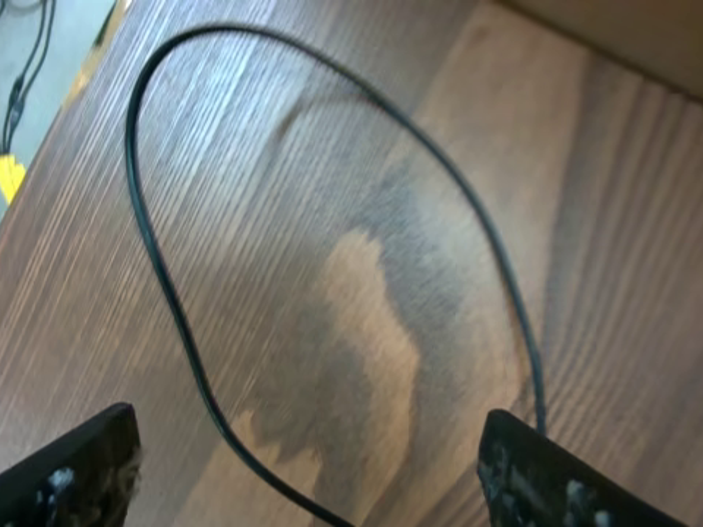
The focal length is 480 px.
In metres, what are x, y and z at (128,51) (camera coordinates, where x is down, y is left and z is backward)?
(-0.101, 0.106, -0.218)

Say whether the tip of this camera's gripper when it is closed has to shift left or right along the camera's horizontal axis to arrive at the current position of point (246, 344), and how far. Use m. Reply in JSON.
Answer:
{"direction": "left", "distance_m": 0.040}

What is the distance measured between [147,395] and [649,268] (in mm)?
229

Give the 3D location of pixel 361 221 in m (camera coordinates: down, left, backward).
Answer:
(-0.019, -0.004, -0.213)

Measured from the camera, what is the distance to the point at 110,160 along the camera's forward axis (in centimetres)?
21.7

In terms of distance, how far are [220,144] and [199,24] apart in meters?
0.058

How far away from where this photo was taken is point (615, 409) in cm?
20.9

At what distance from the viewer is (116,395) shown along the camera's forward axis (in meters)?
0.215

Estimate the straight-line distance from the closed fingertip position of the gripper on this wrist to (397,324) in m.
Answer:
0.121

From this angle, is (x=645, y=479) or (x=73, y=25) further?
(x=73, y=25)

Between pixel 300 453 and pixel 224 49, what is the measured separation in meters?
0.189

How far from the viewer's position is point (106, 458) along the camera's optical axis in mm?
79

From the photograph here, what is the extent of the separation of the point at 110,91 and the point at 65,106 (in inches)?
0.94

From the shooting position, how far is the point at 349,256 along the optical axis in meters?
0.213

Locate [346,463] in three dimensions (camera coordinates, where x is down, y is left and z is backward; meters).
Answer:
(0.089, 0.003, -0.211)

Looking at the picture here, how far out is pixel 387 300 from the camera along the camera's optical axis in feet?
0.697

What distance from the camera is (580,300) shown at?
0.690 feet

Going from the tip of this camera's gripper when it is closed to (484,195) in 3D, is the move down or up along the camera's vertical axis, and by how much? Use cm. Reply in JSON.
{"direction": "up", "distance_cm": 6.4}

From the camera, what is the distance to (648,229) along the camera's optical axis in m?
0.210

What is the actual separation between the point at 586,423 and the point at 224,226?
0.590 ft

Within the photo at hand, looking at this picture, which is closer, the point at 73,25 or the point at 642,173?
the point at 642,173

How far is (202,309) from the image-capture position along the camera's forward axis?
21.4cm

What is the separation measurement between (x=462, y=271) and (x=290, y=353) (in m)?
0.084

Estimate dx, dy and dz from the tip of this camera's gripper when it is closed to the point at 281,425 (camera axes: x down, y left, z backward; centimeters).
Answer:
(3.9, 2.3, -11.8)
